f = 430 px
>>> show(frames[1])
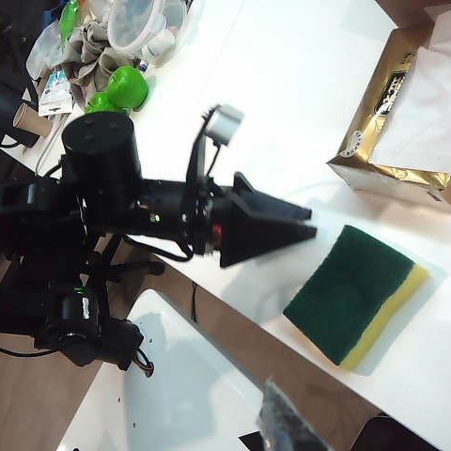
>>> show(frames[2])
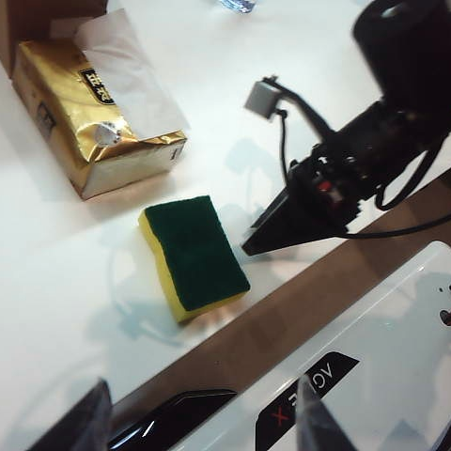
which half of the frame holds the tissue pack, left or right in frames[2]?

left

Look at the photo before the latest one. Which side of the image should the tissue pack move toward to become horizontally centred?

left

